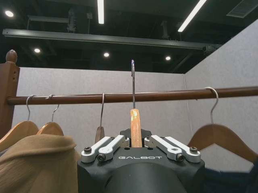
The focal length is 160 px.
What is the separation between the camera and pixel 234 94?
1.225 feet

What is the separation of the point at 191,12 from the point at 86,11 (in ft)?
8.064

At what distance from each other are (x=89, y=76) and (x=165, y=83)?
108.6cm

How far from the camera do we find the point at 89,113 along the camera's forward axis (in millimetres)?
2035

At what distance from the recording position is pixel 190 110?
2154 millimetres

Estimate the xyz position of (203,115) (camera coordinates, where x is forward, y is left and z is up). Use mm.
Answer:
(1843, -891, -208)

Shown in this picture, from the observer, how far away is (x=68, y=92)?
184.4 cm

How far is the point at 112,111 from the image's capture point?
6.713 ft

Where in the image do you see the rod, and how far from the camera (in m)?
[169, 95], 0.396 m

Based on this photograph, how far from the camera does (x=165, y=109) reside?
7.153 feet

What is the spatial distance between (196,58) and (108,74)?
361.2cm

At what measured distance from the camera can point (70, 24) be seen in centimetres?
385.1

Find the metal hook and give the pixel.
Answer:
(133,80)

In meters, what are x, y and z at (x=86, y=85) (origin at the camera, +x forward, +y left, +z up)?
(2.126, 0.545, 0.158)

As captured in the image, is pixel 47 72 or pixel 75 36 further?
pixel 75 36

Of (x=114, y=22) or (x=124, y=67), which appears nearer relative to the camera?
(x=114, y=22)

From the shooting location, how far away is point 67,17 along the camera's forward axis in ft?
13.741

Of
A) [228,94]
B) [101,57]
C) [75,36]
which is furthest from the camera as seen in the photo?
[101,57]

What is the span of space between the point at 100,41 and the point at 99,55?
158.4cm
